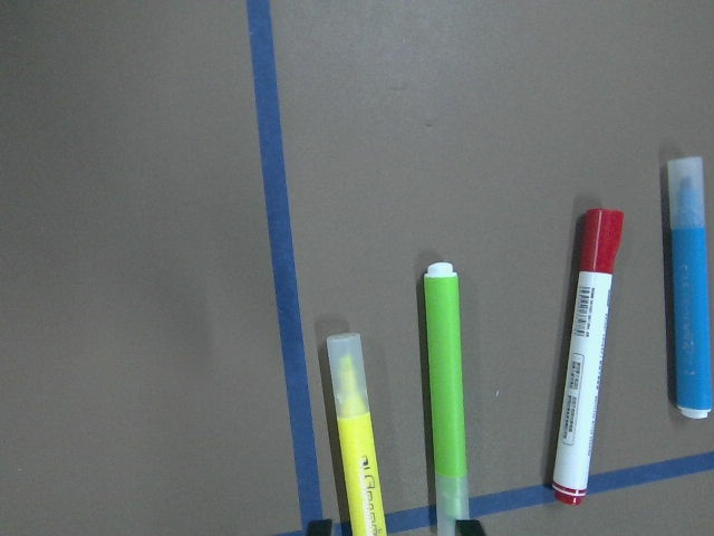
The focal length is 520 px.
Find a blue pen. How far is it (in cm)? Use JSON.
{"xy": [693, 351], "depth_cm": 26.2}
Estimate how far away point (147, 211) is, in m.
0.22
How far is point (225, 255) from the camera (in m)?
0.23
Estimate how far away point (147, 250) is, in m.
0.22
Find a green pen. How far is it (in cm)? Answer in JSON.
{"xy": [440, 279], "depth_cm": 23.6}
